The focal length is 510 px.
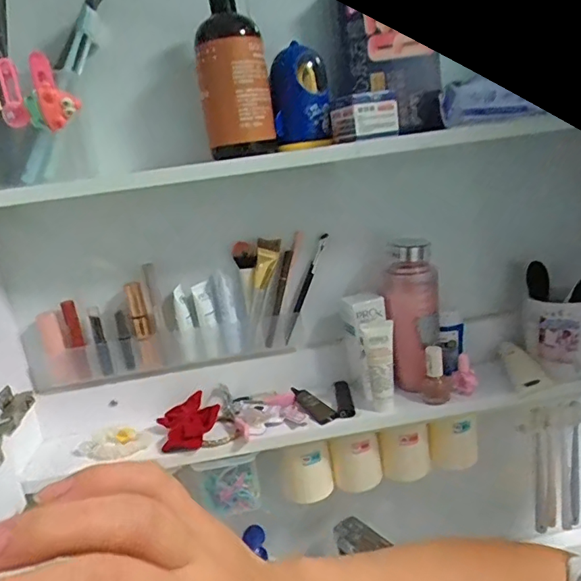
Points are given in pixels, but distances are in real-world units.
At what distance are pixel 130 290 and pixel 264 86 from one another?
0.285 m

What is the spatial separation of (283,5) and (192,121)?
0.173 m

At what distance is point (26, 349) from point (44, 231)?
0.494ft

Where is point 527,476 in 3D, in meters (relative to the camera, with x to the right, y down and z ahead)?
(0.333, 0.262, 0.714)

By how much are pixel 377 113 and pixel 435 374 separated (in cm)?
30.7

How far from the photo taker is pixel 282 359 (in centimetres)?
66.0

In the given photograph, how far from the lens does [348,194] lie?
0.618 m

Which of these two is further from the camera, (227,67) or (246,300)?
(246,300)

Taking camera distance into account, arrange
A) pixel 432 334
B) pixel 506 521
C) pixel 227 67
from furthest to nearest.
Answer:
pixel 506 521, pixel 432 334, pixel 227 67

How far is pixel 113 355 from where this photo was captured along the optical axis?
629 millimetres

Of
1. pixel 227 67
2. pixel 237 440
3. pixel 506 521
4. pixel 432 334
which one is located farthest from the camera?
pixel 506 521

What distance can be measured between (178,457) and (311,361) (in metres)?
0.205

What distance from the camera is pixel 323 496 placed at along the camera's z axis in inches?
25.34

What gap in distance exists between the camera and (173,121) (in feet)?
1.917

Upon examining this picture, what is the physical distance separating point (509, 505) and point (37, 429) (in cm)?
66.5

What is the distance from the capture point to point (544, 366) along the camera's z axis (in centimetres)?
61.9

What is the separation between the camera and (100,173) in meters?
0.607

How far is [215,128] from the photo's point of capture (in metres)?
0.553

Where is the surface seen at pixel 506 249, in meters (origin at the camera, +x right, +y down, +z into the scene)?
(0.285, -0.054, 0.670)

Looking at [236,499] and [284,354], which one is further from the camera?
[284,354]

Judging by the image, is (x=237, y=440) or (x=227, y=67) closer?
(x=227, y=67)

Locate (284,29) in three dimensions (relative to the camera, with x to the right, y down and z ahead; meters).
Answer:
(-0.008, -0.308, 0.599)

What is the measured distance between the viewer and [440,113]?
619 mm
